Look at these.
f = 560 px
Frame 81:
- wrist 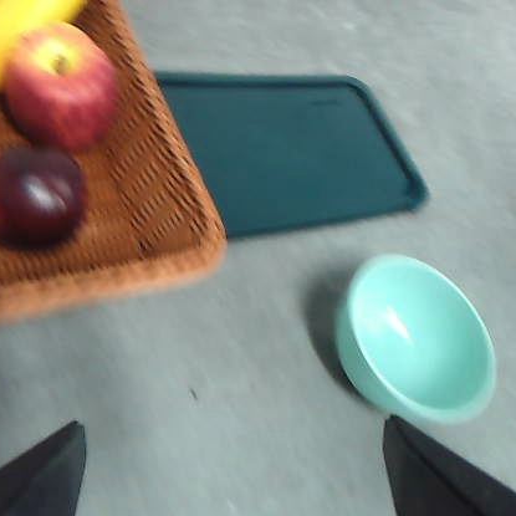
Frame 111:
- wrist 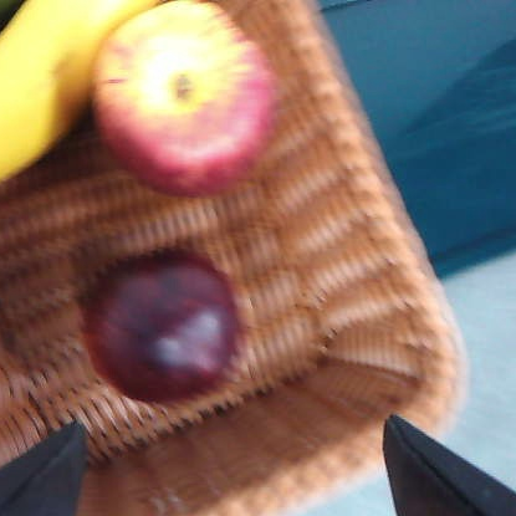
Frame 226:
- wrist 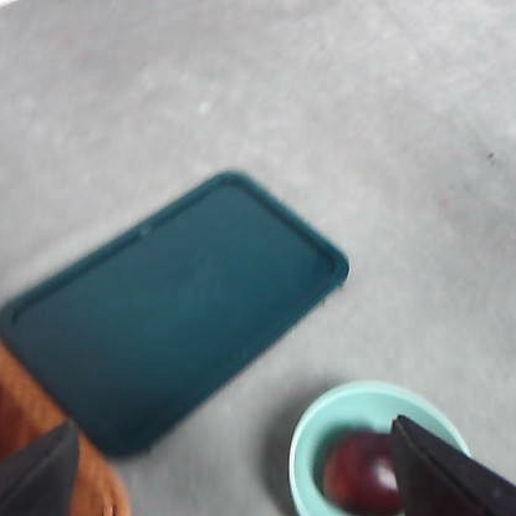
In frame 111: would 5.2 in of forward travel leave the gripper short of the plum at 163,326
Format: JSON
{"value": false}
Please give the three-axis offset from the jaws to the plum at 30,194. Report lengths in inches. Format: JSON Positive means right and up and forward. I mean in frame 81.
{"right_in": -4.4, "up_in": 0.7, "forward_in": 7.9}
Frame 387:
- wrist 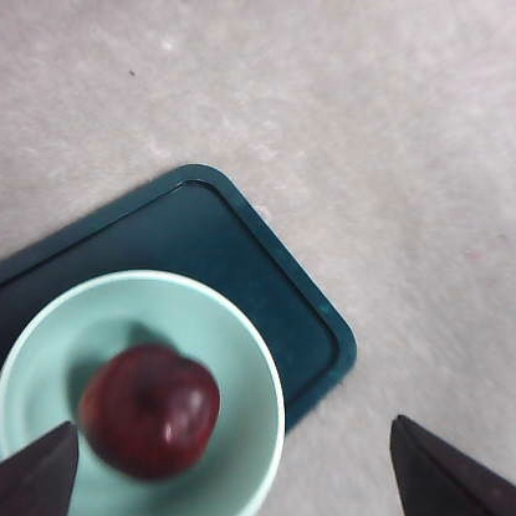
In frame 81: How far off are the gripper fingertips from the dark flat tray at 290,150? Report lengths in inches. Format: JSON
{"value_in": 16.6}
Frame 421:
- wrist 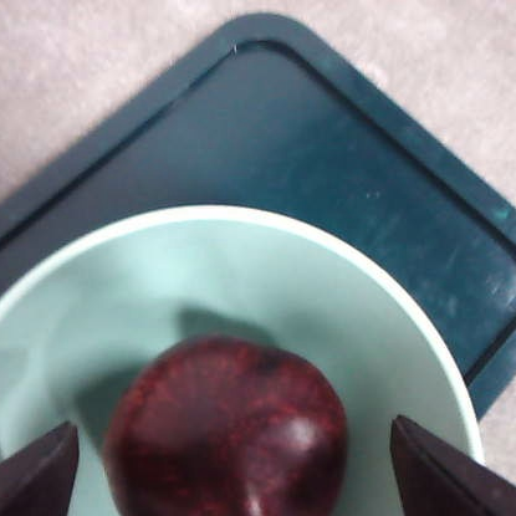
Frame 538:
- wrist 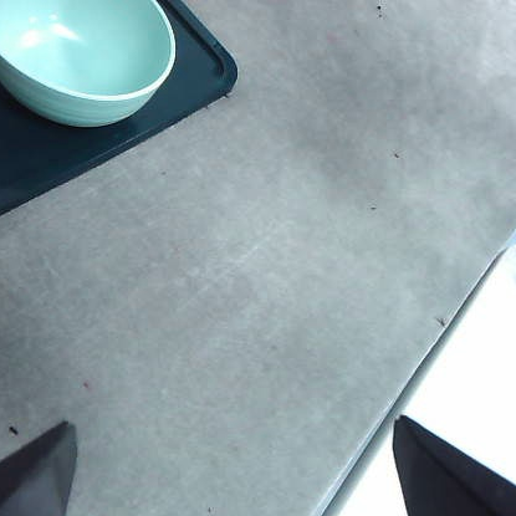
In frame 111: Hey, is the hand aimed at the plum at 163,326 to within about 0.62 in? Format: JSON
{"value": false}
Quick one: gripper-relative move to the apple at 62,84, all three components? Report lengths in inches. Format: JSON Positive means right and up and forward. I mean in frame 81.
{"right_in": -4.2, "up_in": 2.8, "forward_in": 10.4}
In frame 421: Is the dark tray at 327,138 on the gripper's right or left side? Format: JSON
{"value": "right"}
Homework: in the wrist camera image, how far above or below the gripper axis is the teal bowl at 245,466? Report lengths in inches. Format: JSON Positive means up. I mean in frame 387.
{"up_in": -3.6}
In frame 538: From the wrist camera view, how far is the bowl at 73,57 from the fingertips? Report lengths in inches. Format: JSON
{"value_in": 14.2}
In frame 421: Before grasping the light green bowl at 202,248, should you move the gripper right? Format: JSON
{"value": false}
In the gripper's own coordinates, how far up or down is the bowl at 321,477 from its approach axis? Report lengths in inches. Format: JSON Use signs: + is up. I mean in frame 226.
{"up_in": -7.3}
